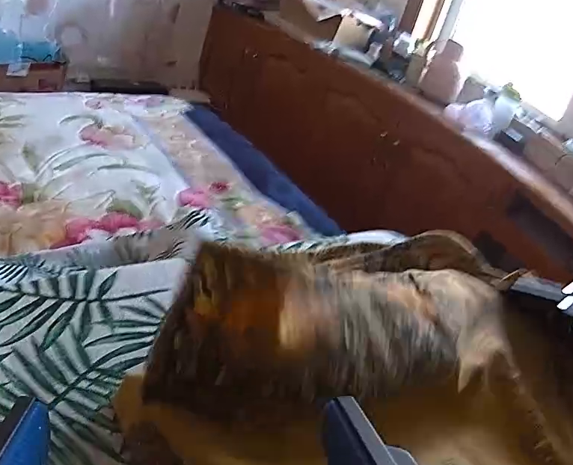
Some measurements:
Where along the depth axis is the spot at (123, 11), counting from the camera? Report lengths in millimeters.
About 1525 millimeters from the camera.
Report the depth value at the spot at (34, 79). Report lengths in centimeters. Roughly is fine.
128 centimeters.
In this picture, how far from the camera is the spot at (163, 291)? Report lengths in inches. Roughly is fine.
9 inches or so.
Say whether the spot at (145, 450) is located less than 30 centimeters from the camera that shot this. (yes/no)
Yes
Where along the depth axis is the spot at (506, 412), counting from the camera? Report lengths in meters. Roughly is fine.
Approximately 0.20 meters.
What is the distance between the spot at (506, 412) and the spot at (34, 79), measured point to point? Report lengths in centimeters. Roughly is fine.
Roughly 153 centimeters in a straight line.
